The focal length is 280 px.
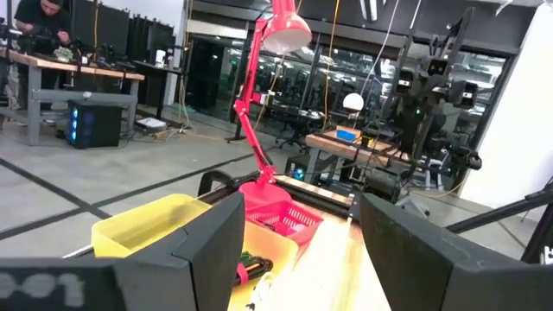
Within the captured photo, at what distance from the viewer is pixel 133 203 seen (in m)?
2.275

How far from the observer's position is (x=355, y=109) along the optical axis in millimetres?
2806

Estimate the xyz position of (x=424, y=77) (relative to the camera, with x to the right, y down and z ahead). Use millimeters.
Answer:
(328, -182, 624)

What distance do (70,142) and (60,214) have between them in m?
1.549

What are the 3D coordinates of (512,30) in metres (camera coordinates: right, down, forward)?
(3.213, -1.753, 3.797)

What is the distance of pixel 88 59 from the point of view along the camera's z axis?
126.91 inches

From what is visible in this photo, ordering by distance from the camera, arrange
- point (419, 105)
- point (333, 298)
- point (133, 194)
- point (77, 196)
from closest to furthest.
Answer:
point (333, 298) < point (419, 105) < point (77, 196) < point (133, 194)

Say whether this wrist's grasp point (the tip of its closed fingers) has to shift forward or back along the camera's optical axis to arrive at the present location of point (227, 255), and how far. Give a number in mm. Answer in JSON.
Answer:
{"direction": "back", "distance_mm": 25}

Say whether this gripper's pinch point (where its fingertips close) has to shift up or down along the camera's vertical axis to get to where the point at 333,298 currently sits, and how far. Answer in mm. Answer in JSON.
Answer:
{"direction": "down", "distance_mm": 211}

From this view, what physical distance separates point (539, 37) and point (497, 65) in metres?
0.493

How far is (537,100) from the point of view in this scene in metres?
3.669

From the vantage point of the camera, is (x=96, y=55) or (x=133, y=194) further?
(x=96, y=55)

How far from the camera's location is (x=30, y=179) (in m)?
2.245

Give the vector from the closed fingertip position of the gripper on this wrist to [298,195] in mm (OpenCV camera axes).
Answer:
(49, 90, 717)

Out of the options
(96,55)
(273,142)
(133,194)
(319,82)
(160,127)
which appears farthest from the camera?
(273,142)

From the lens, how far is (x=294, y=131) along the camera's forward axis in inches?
211.61

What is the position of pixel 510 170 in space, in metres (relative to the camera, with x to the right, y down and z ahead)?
(3.230, 0.167, 3.856)

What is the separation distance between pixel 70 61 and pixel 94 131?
77.5 centimetres

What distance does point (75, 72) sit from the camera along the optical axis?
3.002 meters

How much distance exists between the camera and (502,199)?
396.8cm

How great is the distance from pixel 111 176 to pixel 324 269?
8.752 ft

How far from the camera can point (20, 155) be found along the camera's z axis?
2.577m

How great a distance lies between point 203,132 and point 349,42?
296.8 centimetres

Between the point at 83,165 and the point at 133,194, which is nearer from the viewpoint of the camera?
the point at 133,194

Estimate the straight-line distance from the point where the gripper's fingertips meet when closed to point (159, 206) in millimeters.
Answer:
449

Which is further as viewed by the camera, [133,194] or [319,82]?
[319,82]

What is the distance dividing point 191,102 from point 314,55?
2.641 metres
